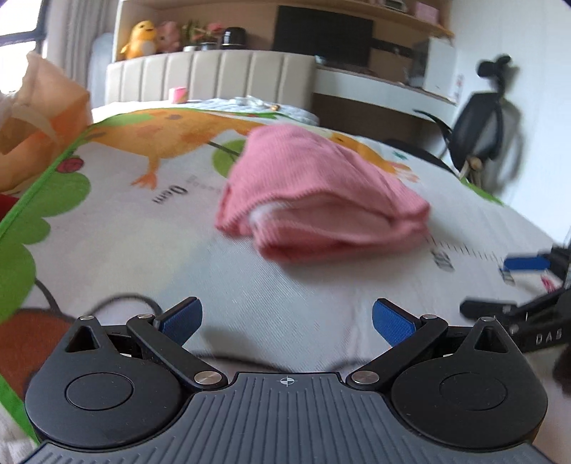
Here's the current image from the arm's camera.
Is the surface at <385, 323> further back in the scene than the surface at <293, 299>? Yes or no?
No.
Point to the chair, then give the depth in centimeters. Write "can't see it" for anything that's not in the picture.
<489, 129>, 78.0 cm
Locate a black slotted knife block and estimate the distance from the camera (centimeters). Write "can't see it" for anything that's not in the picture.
can't see it
